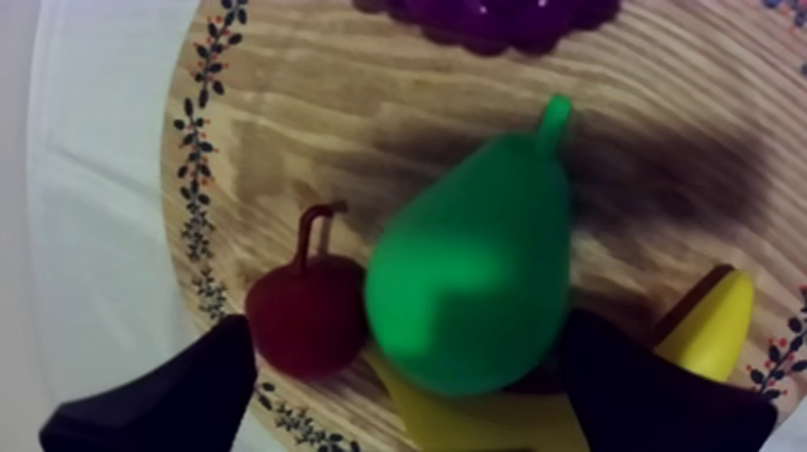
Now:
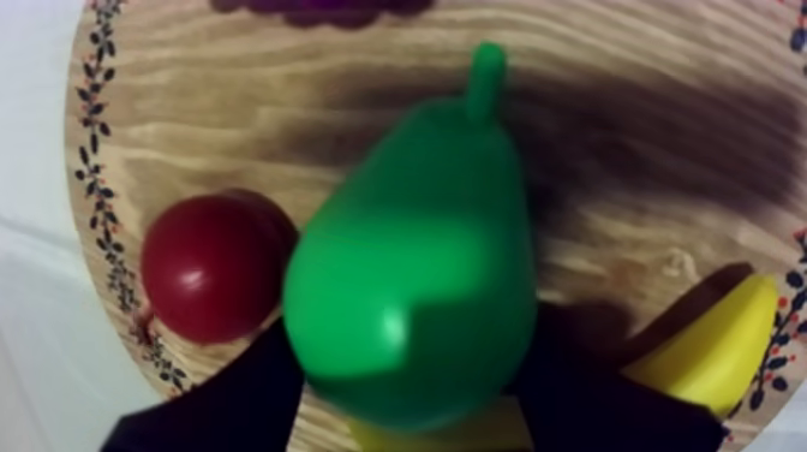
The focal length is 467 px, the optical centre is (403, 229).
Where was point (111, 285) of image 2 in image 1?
[185, 233]
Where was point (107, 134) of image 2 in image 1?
[220, 92]
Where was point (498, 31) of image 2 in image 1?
[601, 85]
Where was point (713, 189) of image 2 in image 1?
[742, 240]
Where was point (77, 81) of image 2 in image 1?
[198, 37]
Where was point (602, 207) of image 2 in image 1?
[653, 239]
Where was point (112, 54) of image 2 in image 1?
[242, 22]
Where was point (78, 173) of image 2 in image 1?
[178, 123]
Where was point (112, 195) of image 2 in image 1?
[210, 149]
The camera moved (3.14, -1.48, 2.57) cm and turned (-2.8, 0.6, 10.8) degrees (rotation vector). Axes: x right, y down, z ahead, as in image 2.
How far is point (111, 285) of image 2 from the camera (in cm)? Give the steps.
In image 1: (185, 233)
Lens distortion: too large to triangulate
Depth ≈ 20.0 cm
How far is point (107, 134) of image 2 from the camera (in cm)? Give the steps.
In image 1: (220, 92)
Lens distortion: too large to triangulate
Depth ≈ 17.7 cm
